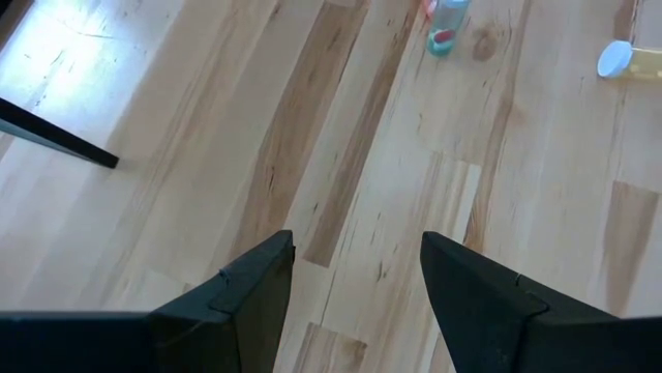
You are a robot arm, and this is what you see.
**Question:** Tell me the horizontal and vertical moves to align the end effector with the yellow bottle at pixel 626,61. Give it in metres. Digits only. Count right and down as positive.
**Answer:** +0.211, -0.060

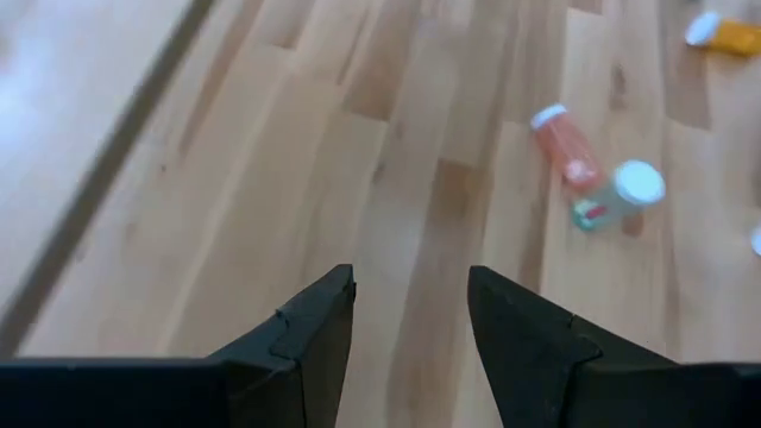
**Question:** Tell me the horizontal and vertical moves to align the end effector with the orange bottle at pixel 561,140. Give it in metres. Digits only. Positive means right and down.
**Answer:** +0.122, -0.011

